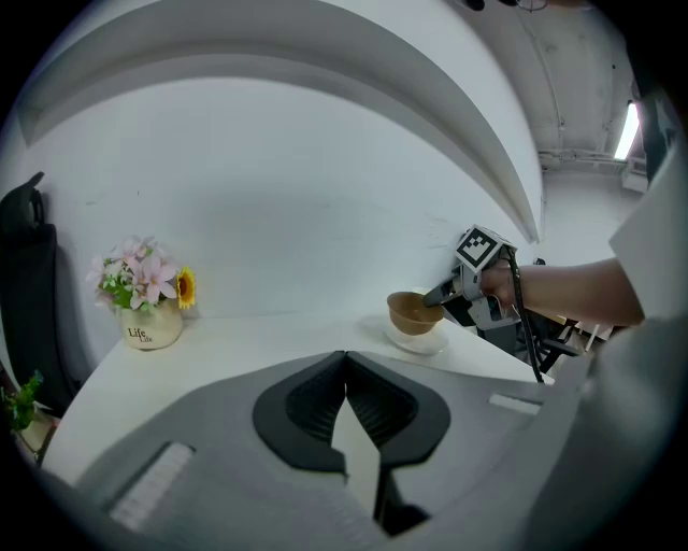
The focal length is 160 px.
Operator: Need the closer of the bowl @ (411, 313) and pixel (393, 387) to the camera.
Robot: Pixel (393, 387) is nearer.
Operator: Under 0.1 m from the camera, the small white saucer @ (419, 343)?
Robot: no
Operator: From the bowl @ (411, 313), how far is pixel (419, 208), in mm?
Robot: It comes to 355 mm.
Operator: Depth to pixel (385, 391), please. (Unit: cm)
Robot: That's 6.9 cm.
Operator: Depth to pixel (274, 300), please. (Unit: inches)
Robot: About 14.3 in.
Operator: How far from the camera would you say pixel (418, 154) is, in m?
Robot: The depth is 0.433 m.
